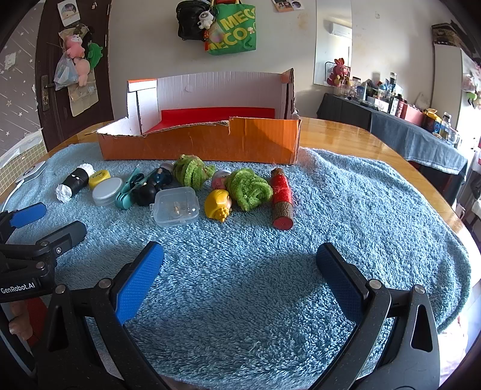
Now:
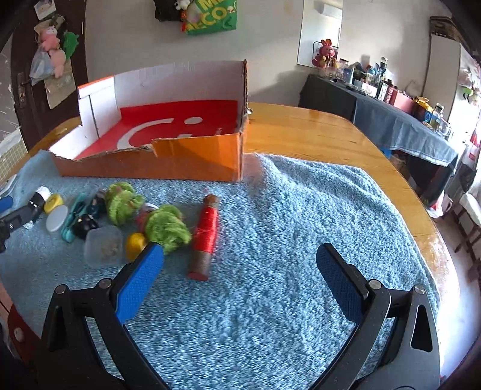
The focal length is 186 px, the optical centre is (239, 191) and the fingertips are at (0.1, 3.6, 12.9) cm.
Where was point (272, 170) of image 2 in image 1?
[319, 157]
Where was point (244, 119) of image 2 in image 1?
[295, 115]
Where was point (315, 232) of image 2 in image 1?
[363, 198]
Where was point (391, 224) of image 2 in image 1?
[417, 199]
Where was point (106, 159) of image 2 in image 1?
[170, 137]
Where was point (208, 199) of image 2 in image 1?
[277, 170]
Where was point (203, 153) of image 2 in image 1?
[270, 133]
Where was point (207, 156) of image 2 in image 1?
[272, 136]
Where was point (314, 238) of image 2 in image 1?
[364, 202]
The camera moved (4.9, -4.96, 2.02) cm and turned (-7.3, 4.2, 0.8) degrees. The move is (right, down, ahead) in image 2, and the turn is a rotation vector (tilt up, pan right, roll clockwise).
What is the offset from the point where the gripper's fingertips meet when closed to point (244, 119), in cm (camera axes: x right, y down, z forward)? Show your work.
In image 1: (295, 115)
Lens distortion: too large to triangulate
Estimated depth ~ 18.4 cm
Right of the camera ~ 0.6 cm
Down from the camera ~ -7.6 cm
Offset = (right, down, depth) - fingertips = (0.6, -7.6, 18.4) - (0.1, 3.6, 12.9) = (0.5, -11.2, 5.5) cm
If I closed now, would that point be between the fingertips? no
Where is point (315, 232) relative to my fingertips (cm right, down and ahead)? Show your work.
In image 1: (363, 198)
Lens distortion: significant, but it mostly cancels in the depth
With the camera's turn undone = (363, 198) rotated by (7.3, -4.2, -0.8) degrees = (345, 173)
Shift in y = 173 - 232 = -59 px
Pixels from centre = 173 - 191 = -18 px
Depth = (focal length * move down - pixels from centre * move ahead) / shift = (186 * (-4.96) - (-18) * 2.02) / (-59) = (-922.56 - (-36.36)) / (-59) = -886.2 / (-59) = 15.0 cm
Right of the camera ~ 6.7 cm
Down from the camera ~ 3.6 cm
Offset = (right, down, depth) - fingertips = (6.7, 3.6, 15.0) - (0.1, 3.6, 12.9) = (6.6, 0.0, 2.1) cm
If I closed now, would that point be between the fingertips? no
